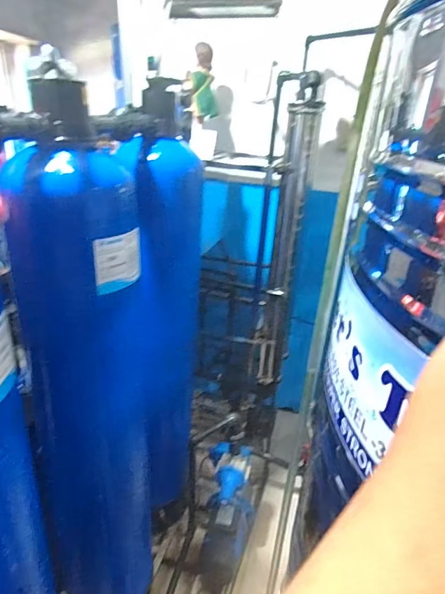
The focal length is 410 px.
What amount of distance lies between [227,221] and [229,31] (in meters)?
0.812

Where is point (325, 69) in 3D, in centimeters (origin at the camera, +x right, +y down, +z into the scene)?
(39.0, -86.1, 154.1)

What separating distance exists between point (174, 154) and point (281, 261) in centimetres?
69.5

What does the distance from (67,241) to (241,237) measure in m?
1.294

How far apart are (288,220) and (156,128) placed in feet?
2.156

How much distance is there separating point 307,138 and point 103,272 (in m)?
0.973

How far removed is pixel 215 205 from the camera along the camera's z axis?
187.3cm

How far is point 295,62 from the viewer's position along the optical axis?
1.725 m

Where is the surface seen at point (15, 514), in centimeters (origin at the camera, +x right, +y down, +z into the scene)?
(-32.8, 34.4, 64.2)

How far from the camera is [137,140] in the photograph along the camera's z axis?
3.370 ft

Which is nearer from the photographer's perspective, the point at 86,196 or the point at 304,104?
the point at 86,196

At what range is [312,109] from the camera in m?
1.371

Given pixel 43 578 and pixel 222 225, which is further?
pixel 222 225

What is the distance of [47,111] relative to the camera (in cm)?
69.6

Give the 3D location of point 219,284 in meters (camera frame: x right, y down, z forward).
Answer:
(-0.015, -0.061, 1.900)

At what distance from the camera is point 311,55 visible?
154.9cm

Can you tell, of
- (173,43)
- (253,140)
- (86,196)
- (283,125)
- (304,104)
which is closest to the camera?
(86,196)

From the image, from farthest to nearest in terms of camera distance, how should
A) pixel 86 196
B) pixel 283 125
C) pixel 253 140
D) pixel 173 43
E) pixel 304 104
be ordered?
pixel 253 140
pixel 173 43
pixel 283 125
pixel 304 104
pixel 86 196

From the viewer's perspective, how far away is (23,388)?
871 millimetres

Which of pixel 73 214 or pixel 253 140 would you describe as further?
pixel 253 140

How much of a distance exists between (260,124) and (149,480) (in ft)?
5.329

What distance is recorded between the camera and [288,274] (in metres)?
1.624

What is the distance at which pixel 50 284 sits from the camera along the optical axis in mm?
809
